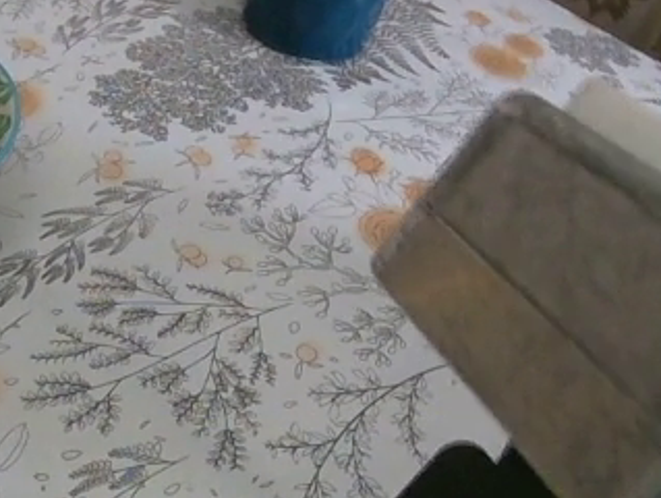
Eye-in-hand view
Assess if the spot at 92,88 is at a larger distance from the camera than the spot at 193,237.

Yes

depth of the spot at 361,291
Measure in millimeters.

371

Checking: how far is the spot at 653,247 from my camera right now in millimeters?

67

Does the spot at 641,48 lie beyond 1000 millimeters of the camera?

No

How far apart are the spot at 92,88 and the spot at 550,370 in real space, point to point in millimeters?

383

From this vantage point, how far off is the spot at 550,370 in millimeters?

74

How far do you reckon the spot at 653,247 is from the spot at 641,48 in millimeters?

694

